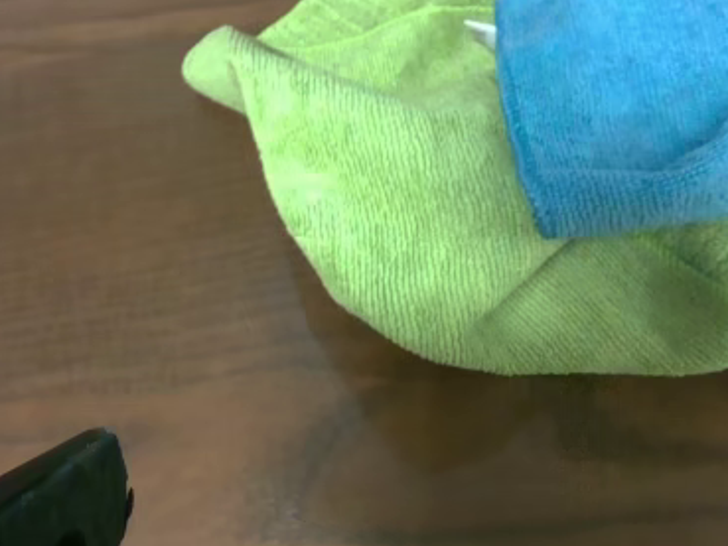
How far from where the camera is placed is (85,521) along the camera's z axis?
0.300ft

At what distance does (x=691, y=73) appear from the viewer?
18.9cm

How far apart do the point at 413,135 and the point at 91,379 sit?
0.452 feet

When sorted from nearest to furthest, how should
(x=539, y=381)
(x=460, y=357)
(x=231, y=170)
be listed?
(x=460, y=357) → (x=539, y=381) → (x=231, y=170)

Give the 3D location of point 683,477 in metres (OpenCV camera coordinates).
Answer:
(0.099, 0.063, 0.191)

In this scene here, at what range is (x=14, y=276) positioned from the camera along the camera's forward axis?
25.1 cm

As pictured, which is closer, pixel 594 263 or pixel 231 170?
pixel 594 263

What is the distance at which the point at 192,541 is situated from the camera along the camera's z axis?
0.662ft

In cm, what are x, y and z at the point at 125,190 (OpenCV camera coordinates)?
(-9.4, -3.3, 26.4)

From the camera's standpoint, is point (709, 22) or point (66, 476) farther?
point (709, 22)

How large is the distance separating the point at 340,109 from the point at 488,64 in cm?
8.6

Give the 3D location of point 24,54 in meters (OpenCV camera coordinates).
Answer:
(-0.156, -0.102, 0.305)

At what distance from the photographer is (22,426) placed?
0.737 ft

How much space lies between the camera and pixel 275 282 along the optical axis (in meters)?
0.237

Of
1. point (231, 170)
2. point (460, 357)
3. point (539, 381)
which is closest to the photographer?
point (460, 357)

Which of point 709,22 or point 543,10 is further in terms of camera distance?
point 543,10

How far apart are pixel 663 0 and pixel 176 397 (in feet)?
0.691

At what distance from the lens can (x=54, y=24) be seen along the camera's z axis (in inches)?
12.31

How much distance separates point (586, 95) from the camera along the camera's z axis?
0.638 ft

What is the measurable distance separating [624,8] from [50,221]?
0.228 metres

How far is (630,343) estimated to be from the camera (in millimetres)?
188

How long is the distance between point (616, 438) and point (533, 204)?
0.285 ft
